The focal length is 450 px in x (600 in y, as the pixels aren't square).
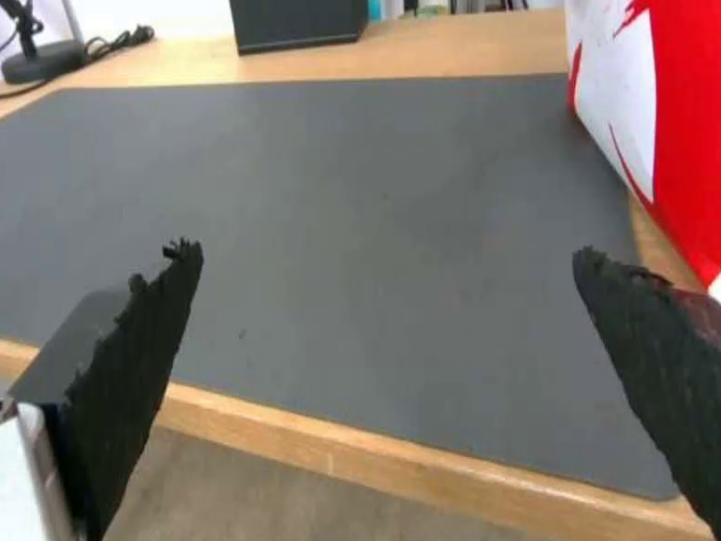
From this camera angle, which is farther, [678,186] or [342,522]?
[342,522]

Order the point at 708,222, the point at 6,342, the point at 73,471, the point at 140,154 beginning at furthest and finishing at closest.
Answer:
the point at 140,154 → the point at 6,342 → the point at 708,222 → the point at 73,471

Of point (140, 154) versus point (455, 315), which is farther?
point (140, 154)

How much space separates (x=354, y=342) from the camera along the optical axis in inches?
9.55

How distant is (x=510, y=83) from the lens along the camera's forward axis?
476mm

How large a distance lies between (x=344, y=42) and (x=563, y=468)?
60.5cm

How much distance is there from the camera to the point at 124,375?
8.5 cm

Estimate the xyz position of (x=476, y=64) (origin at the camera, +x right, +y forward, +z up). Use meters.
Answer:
(0.138, 0.538, 0.184)

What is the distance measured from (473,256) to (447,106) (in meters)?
0.208

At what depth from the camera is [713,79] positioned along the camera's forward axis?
182 millimetres

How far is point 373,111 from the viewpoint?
468 millimetres

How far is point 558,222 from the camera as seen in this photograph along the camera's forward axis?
29.5 cm

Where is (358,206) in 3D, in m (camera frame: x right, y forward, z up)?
(-0.001, 0.338, 0.036)

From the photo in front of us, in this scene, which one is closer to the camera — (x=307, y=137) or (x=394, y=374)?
(x=394, y=374)

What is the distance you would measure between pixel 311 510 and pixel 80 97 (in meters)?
0.787

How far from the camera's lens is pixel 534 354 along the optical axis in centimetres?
22.4

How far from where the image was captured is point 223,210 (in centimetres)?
35.8

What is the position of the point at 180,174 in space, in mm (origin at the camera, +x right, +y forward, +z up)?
(-166, 416, 67)

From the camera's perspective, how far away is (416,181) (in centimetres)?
35.5

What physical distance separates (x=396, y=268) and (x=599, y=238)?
0.123 metres

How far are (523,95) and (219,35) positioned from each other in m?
0.637

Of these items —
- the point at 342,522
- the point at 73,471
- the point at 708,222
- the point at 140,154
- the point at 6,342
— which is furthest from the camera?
the point at 342,522

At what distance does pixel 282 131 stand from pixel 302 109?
4.9 cm
